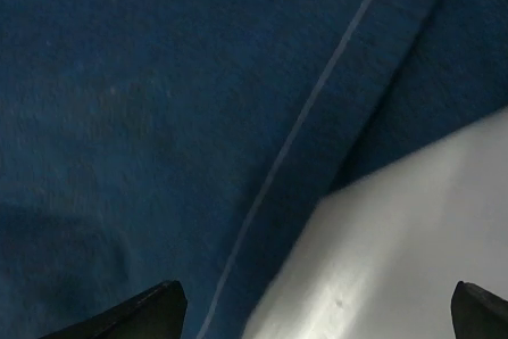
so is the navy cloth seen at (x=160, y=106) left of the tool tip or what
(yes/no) yes
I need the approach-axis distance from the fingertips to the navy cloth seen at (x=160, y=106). Roughly 3 in ahead of the tips.
